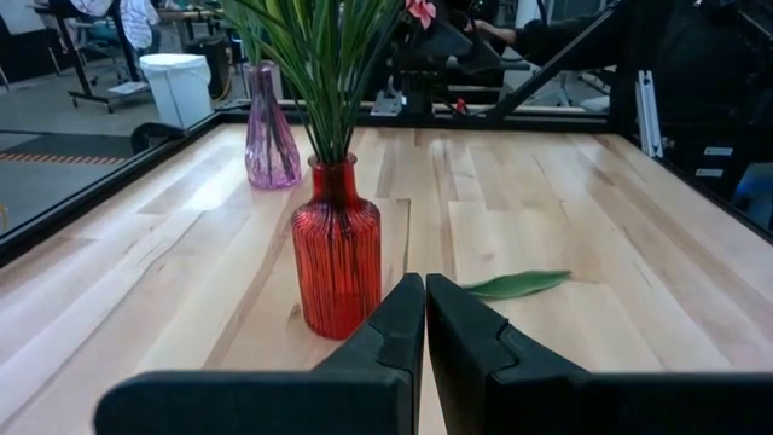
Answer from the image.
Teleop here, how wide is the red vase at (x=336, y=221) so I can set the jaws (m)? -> 0.055 m.
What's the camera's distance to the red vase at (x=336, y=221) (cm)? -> 24.0 cm.
